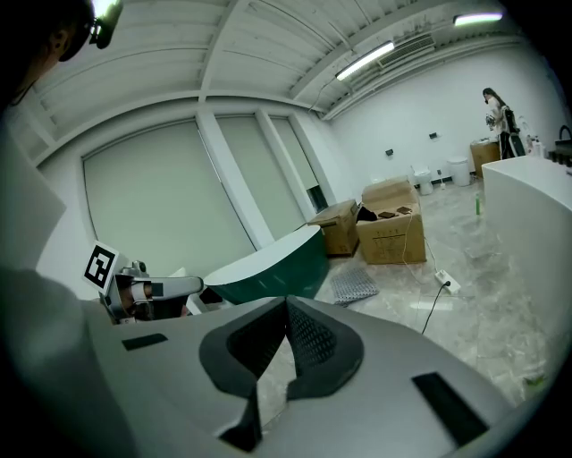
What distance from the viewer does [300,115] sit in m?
2.337

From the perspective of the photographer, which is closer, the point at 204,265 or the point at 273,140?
the point at 204,265

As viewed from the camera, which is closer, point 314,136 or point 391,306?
point 391,306

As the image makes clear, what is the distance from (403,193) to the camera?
41.03 inches

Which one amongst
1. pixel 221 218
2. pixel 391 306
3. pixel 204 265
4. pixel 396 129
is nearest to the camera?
pixel 391 306

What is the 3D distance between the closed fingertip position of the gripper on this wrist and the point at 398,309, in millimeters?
1017

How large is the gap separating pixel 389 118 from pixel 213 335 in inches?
154.42

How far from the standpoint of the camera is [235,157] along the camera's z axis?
5.266 feet

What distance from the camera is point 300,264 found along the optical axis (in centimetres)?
103.3

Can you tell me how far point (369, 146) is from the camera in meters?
2.667

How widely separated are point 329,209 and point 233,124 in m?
1.885

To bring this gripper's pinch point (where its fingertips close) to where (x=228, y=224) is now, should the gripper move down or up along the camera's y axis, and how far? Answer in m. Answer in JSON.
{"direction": "up", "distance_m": 0.113}

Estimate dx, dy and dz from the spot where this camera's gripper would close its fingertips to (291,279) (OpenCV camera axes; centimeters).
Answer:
(3.6, 30.9, 83.6)

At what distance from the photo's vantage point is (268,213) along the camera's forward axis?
180.1 centimetres

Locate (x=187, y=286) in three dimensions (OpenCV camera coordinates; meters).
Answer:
(-0.145, 0.083, 0.161)

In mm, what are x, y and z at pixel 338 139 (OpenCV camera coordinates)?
(1335, -2389, 3086)

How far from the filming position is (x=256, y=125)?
187.3 centimetres

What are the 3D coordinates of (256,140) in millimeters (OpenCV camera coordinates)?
(-484, -1348, 1828)

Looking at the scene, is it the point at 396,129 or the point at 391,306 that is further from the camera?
the point at 396,129

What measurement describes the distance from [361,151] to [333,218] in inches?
105.49

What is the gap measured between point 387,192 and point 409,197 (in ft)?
0.767

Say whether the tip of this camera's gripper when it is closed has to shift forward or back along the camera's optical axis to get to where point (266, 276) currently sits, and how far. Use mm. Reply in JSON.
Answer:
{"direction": "forward", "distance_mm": 684}

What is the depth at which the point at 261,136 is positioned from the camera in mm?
1898

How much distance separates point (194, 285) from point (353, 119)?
4066mm

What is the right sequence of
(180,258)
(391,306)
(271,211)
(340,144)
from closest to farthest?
1. (391,306)
2. (180,258)
3. (271,211)
4. (340,144)

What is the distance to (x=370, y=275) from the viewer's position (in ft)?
3.548

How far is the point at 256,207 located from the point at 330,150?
2316mm
